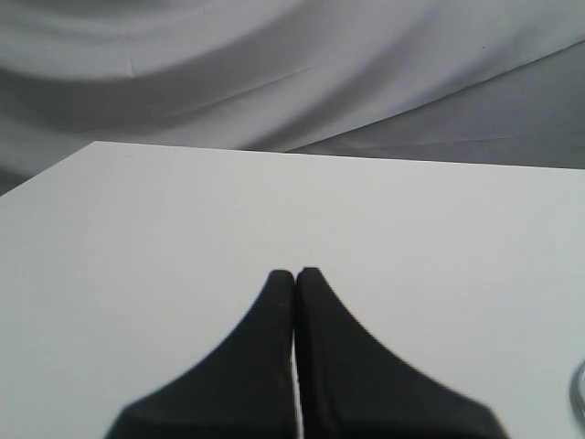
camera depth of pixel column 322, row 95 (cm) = 116.5
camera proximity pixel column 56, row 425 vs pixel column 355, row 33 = pixel column 56, row 425
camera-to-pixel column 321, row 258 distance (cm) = 48.2
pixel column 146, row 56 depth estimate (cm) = 114.5
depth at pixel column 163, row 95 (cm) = 119.8
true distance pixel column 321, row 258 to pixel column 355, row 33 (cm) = 75.6
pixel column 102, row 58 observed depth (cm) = 116.6
